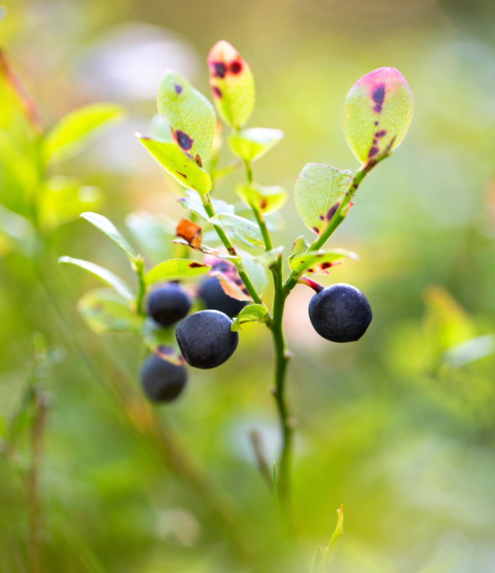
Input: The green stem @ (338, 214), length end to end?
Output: 2.2 cm
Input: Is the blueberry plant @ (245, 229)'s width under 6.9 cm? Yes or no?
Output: yes
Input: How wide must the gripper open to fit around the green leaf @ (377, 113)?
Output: 0.8 cm
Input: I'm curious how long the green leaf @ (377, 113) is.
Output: 1.2 cm
